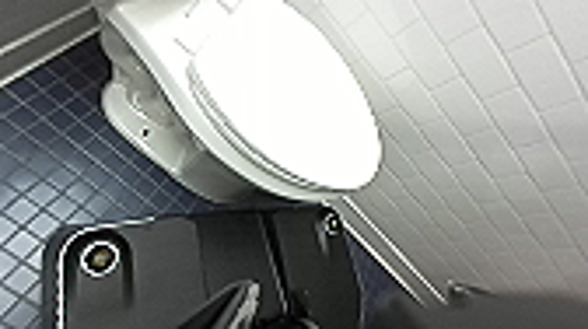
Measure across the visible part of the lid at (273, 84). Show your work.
Actual span ≈ 40.5 cm
Edges: (221, 32), (370, 181)
Span in the image = sqrt((370 - 221)^2 + (181 - 32)^2) = 211 px
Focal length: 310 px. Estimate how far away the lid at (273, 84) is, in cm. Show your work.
Distance = focal length * actual span / span in the image = 310 * 40.5 / 211 = 59.5 cm
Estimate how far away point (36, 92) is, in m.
0.760
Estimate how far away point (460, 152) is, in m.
0.806
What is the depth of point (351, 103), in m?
0.703
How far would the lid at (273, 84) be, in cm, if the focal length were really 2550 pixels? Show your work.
Distance = focal length * actual span / span in the image = 2550 * 40.5 / 211 = 489.5 cm
